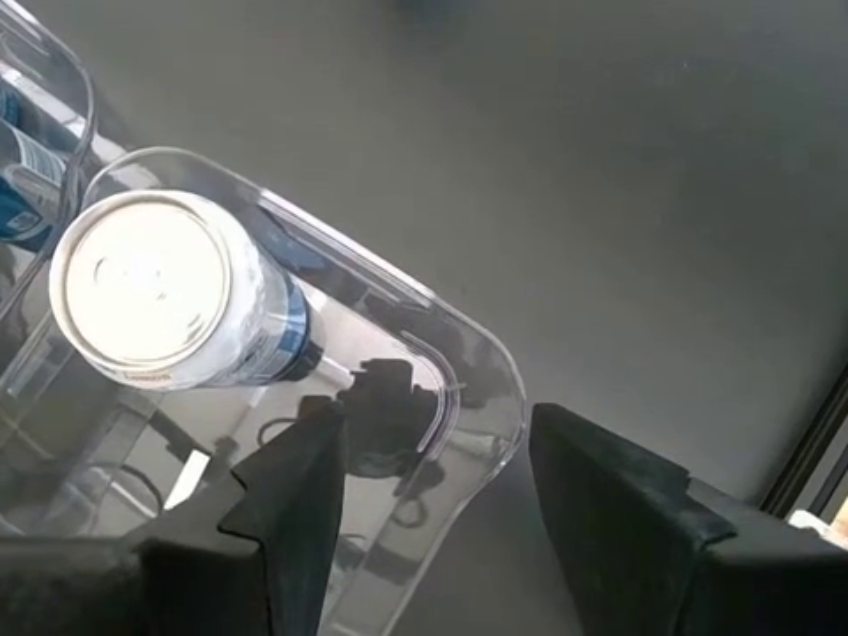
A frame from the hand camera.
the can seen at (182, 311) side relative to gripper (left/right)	left
